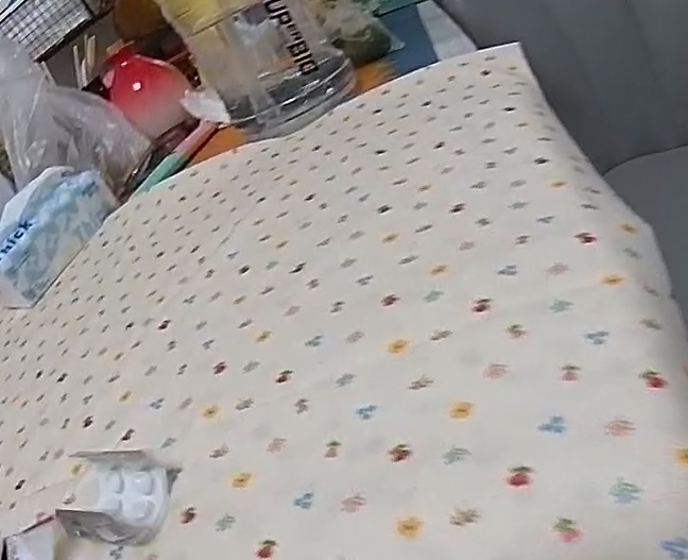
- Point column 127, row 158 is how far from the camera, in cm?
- 69.5 cm.
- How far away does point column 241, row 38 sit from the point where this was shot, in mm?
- 526 mm.
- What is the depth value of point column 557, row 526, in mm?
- 166 mm.
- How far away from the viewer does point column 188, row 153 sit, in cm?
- 67.6 cm.
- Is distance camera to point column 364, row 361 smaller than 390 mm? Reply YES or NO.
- YES.
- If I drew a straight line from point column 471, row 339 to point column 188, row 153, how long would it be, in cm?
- 50.6 cm.
